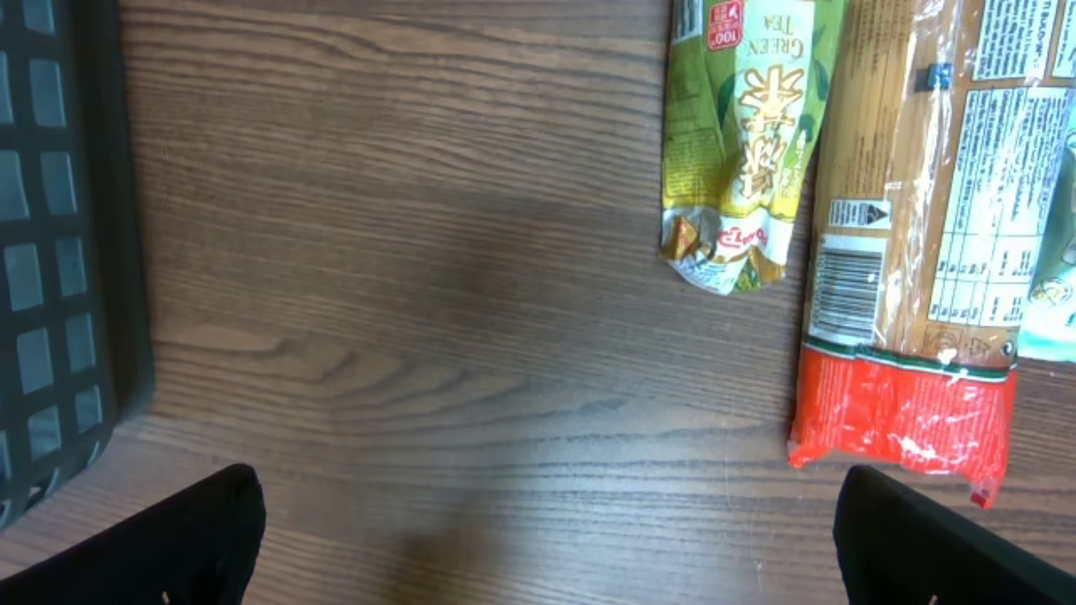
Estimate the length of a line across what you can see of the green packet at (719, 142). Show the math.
Real size ≈ 6.1 cm
Endpoints: (664, 138), (812, 149)
Apparent size = √((812 − 664)² + (149 − 138)²) = 148 px
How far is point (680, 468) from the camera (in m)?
0.282
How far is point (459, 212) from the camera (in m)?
0.266
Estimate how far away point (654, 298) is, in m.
0.263
